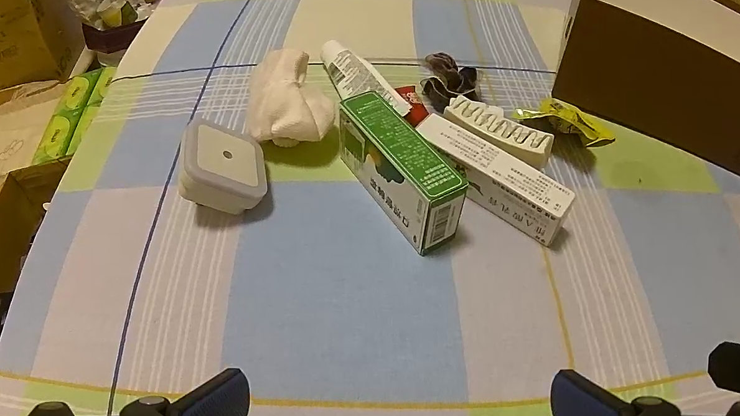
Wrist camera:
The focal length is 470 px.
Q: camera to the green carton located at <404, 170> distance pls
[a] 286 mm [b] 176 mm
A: a
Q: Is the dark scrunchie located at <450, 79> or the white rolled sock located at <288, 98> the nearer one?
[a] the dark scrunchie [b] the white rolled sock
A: b
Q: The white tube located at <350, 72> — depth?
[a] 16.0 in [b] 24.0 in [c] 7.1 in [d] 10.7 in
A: a
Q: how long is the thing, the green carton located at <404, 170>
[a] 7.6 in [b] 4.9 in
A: b
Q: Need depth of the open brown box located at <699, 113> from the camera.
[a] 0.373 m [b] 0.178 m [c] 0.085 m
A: a
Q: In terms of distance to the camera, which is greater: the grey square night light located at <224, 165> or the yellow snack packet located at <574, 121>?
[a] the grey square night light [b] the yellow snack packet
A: b
